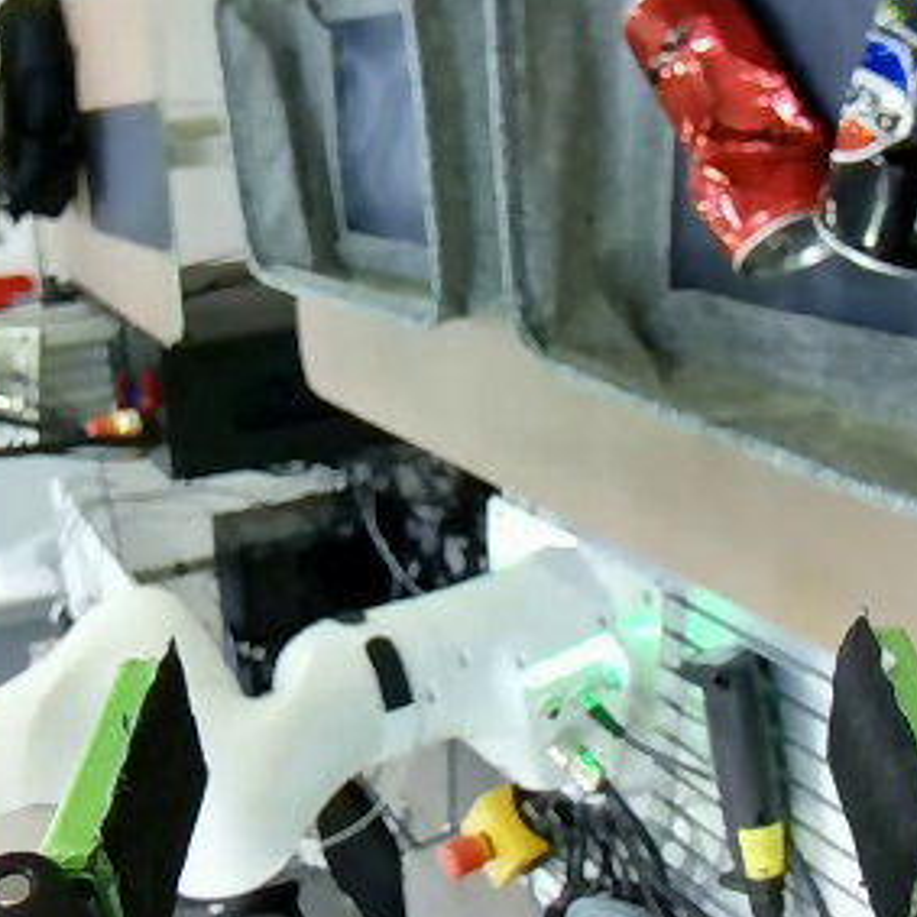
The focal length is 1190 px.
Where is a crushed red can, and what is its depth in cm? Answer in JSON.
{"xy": [756, 144], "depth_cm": 45.4}
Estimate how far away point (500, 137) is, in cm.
54.1
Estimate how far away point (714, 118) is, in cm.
46.2
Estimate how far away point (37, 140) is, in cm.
214.7
